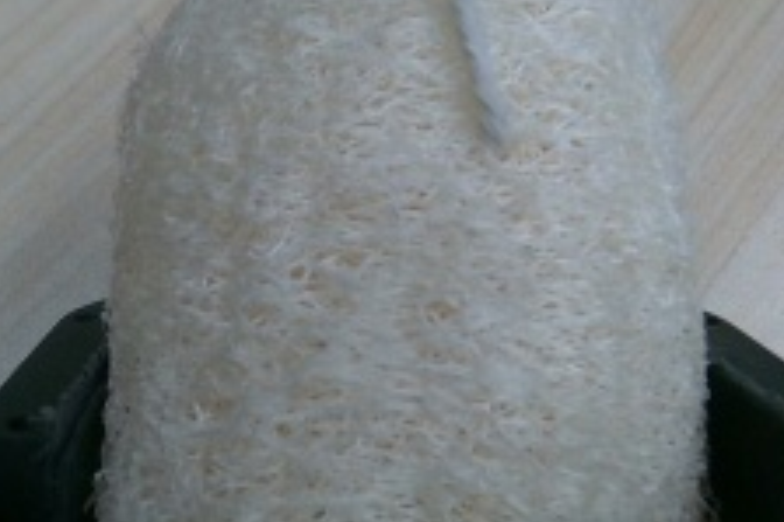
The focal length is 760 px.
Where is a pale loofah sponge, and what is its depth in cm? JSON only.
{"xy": [400, 352], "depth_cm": 6.3}
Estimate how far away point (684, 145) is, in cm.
12.8
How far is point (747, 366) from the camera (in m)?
0.078
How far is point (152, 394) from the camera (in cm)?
6.9
